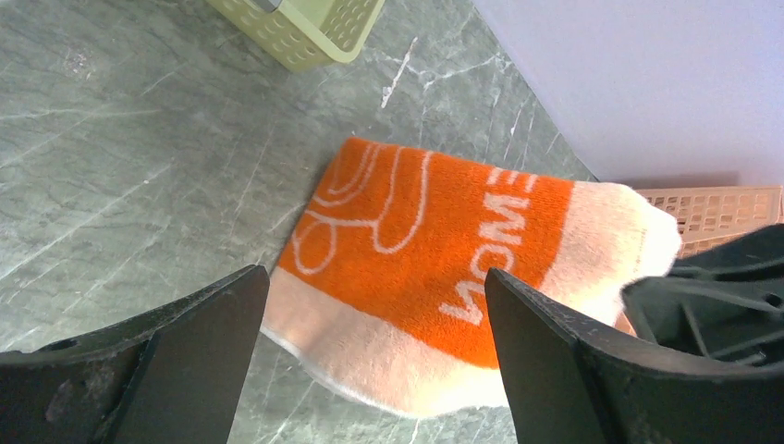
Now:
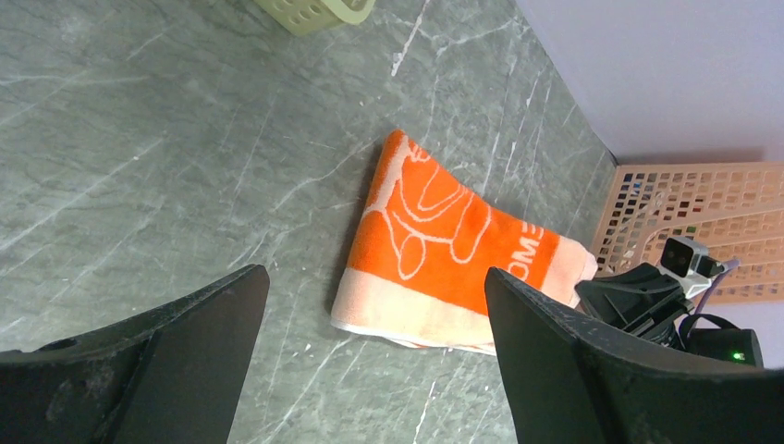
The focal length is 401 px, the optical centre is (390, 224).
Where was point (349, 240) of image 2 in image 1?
hidden
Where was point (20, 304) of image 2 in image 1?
[37, 315]
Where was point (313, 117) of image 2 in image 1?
[309, 145]
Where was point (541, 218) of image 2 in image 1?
hidden
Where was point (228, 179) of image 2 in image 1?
[229, 202]
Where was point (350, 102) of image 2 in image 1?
[343, 131]
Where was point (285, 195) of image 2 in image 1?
[281, 217]
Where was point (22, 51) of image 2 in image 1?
[52, 88]
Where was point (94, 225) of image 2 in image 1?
[106, 242]
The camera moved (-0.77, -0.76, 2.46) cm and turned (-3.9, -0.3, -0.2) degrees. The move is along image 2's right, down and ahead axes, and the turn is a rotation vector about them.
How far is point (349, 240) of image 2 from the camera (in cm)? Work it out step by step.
Same point in image 1: hidden, so can't triangulate
Depth by eye ≈ 37.8 cm
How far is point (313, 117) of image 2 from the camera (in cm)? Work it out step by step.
Same point in image 1: (309, 145)
Lens distortion: small
Corrected for the turn = (309, 145) rotated by (3.9, 0.3, 0.2) degrees = (310, 116)
Shift in x = 310 − 313 = -3 px, too small to triangulate
Depth by eye ≈ 34.2 cm
